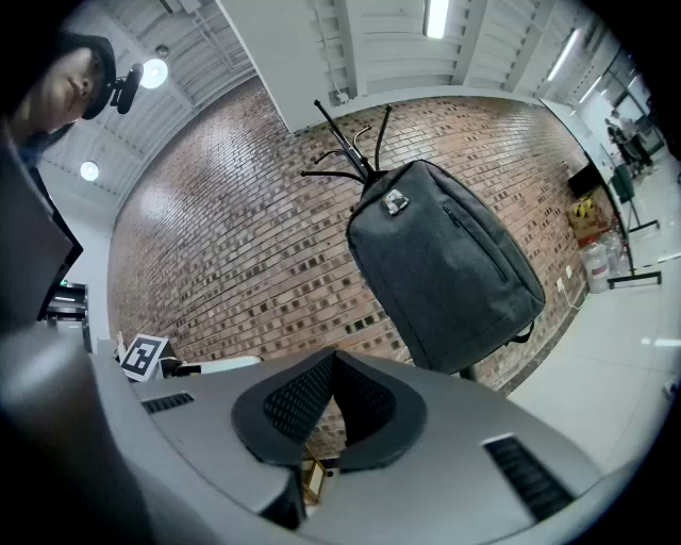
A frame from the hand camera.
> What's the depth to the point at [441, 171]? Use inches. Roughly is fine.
10 in.
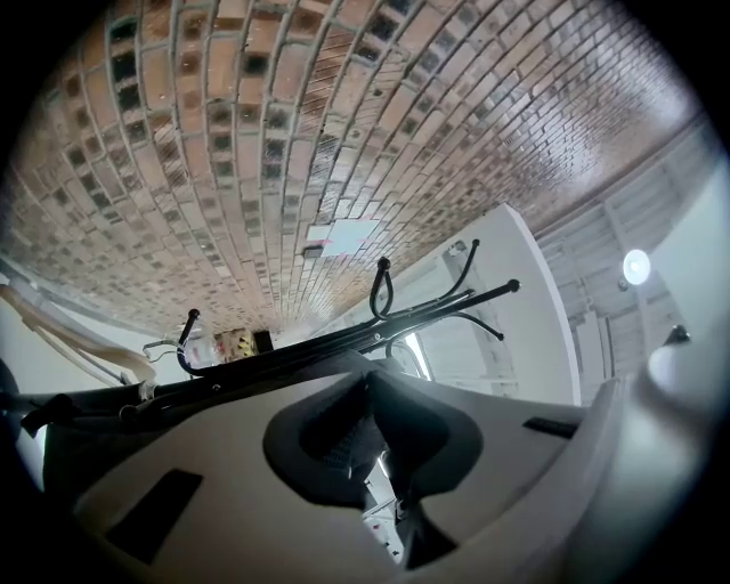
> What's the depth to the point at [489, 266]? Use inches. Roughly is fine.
43 in.
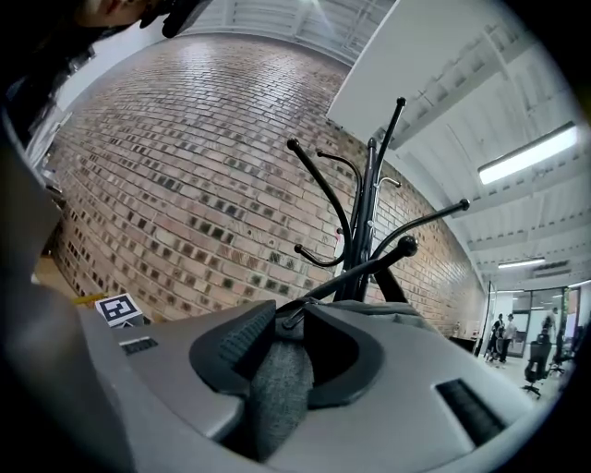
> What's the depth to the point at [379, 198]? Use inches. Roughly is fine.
35 in.
